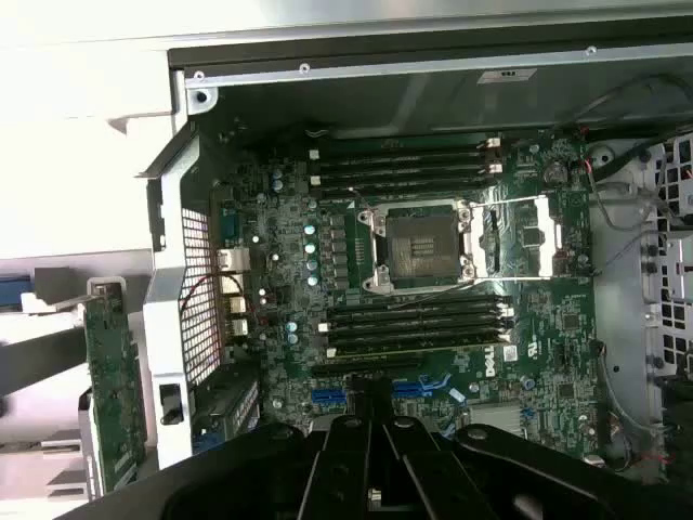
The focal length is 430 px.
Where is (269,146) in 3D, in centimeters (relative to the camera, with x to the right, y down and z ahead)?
(-6.2, -9.6, 34.5)

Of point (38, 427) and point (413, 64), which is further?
point (38, 427)

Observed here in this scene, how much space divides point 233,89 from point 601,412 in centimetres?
37.6

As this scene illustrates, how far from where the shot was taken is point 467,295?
1.160 feet

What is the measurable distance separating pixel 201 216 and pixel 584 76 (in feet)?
0.835

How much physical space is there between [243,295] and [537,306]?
242 mm

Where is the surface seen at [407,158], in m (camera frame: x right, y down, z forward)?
(0.051, -0.087, 0.349)

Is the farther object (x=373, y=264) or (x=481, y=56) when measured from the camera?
(x=373, y=264)

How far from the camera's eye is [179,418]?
20.4 centimetres

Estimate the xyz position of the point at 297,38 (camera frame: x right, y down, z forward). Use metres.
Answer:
(-0.023, -0.106, 0.198)

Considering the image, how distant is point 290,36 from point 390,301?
0.216 m

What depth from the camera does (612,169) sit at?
367 millimetres

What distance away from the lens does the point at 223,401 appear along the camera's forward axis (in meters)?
0.269

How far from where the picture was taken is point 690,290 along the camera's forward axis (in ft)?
0.906

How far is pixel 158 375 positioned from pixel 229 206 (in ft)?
0.571

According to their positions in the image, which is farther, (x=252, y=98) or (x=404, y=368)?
(x=404, y=368)

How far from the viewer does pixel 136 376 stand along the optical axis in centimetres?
34.7

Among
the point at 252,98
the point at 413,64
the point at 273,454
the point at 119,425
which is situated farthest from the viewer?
the point at 119,425

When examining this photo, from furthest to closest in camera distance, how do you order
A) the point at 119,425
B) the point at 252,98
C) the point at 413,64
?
the point at 119,425 → the point at 252,98 → the point at 413,64

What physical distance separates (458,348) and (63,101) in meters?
0.399

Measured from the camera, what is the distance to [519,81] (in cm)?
25.1

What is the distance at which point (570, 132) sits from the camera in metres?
0.352

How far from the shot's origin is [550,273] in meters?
0.305
